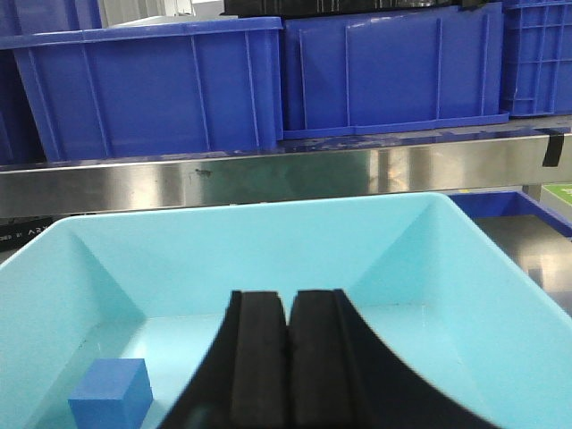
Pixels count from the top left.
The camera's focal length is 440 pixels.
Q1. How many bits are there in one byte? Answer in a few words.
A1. Eight bits

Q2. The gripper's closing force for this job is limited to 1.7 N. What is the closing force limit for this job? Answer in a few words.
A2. 1.7 N

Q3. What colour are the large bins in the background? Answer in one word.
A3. Blue

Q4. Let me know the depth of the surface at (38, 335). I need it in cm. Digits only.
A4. 31.7

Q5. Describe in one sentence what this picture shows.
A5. A dark gripper reaches over a pale turquoise container with a small block inside, with large bins and a metal surface behind it.

